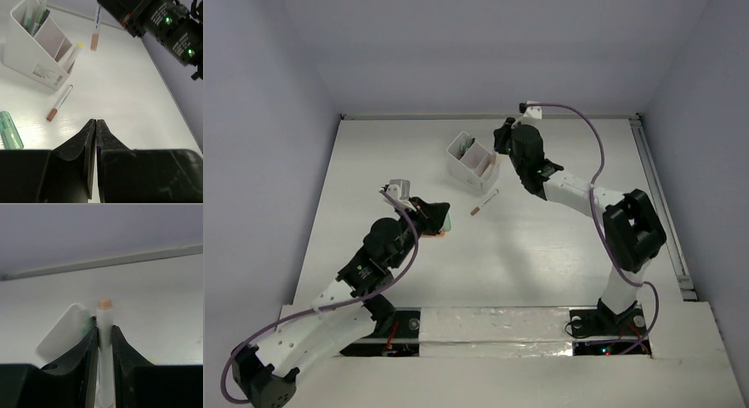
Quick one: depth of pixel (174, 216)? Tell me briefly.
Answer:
36.7 centimeters from the camera.
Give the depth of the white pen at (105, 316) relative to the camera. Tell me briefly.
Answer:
About 14.2 centimeters from the camera.
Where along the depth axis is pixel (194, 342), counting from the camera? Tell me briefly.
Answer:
30.7 centimeters.
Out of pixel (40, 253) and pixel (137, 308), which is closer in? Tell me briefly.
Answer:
Pixel (137, 308) is the nearer one.
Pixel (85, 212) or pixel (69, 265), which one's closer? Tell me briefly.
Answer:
I'd say pixel (85, 212).
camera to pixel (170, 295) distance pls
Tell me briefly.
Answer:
Close to 36.7 centimeters.
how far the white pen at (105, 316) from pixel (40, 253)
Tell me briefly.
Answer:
Around 48.4 centimeters.
